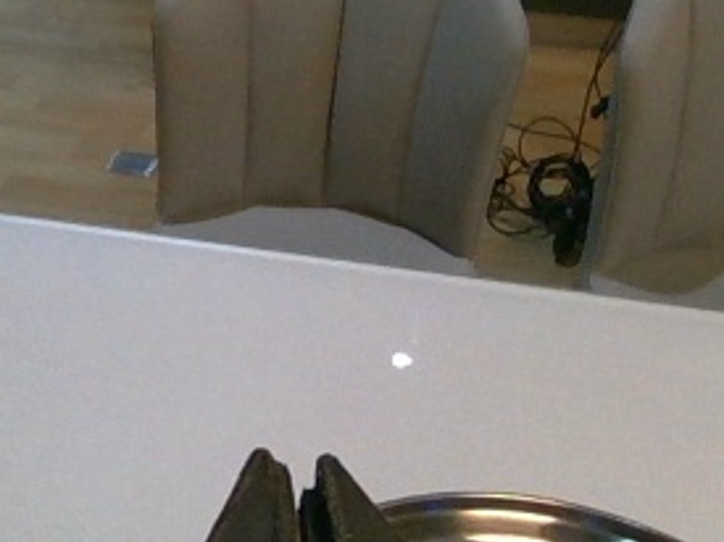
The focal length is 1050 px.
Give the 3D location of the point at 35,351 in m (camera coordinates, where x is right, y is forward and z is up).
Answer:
(-0.222, 0.693, -0.055)

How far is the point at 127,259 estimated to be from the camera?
31.90 inches

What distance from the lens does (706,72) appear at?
137.2 cm

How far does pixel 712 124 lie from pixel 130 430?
1005 mm

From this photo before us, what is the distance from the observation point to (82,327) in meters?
0.72

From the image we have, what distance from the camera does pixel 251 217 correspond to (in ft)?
4.88

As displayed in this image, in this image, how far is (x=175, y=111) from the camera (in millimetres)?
1396

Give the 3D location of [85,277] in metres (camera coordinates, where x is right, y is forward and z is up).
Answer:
(-0.211, 0.782, -0.005)

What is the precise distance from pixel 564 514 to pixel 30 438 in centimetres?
34.7

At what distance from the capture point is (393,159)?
4.808 feet

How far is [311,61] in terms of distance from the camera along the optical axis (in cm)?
142.5

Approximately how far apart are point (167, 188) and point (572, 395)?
0.86 meters

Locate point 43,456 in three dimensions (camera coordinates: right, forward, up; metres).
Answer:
(-0.190, 0.607, -0.111)

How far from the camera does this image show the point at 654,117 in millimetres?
1356

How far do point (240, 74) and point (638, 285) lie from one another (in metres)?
0.59

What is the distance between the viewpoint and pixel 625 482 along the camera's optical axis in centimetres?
65.2

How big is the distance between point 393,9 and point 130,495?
0.92 metres
